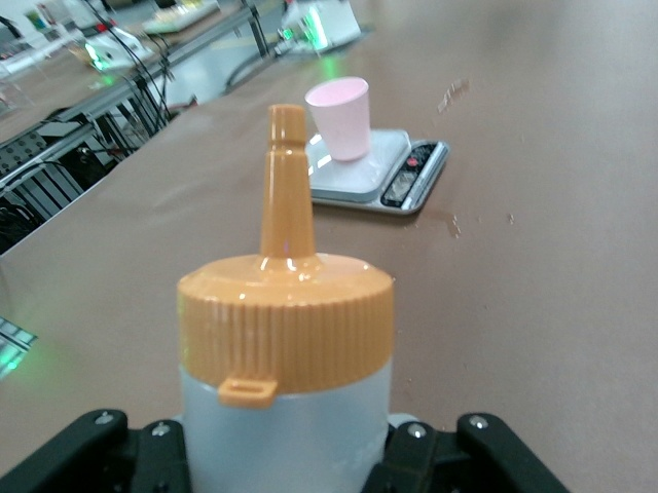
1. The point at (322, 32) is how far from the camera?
95.6 cm
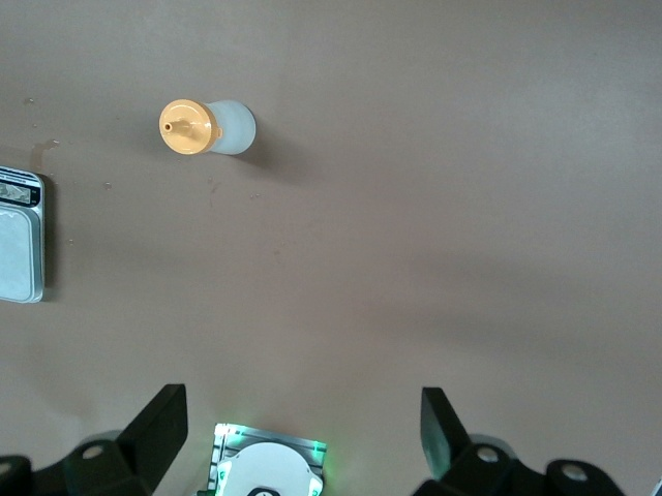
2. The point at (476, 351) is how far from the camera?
63.2 cm
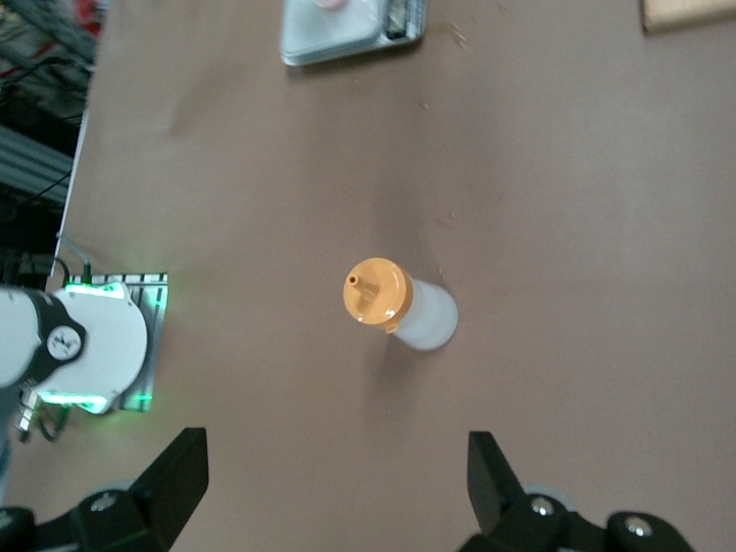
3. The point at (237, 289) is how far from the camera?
59.5 cm
